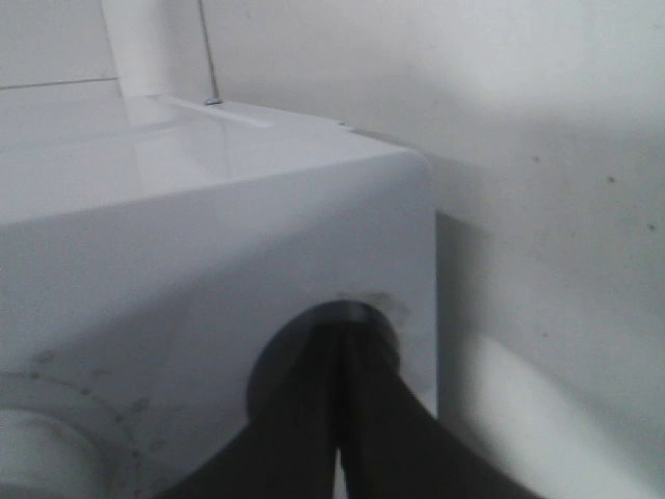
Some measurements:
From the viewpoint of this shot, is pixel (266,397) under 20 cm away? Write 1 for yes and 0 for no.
1
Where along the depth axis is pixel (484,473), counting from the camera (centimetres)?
Close to 7 cm.
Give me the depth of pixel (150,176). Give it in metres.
Roughly 0.10 m.
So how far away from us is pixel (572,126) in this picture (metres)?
Somewhere near 0.09 m.
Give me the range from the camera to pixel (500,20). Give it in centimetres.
Its depth is about 11 cm.
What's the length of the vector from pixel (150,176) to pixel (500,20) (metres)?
approx 0.08 m
